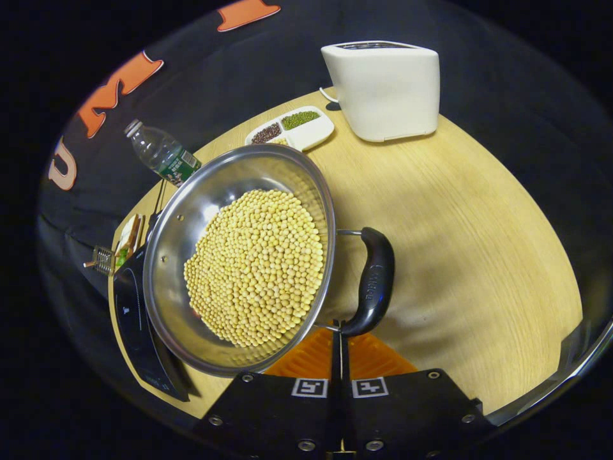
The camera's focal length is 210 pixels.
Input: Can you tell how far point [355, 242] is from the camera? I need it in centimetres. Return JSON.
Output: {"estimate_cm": 19.2}
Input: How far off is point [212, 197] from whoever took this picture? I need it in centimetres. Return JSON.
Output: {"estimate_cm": 26.3}
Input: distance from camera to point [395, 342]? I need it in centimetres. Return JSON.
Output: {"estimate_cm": 14.0}
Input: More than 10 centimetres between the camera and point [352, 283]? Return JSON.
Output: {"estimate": true}
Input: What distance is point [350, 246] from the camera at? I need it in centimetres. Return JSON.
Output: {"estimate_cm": 19.2}
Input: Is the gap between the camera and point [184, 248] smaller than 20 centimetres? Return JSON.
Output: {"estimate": false}
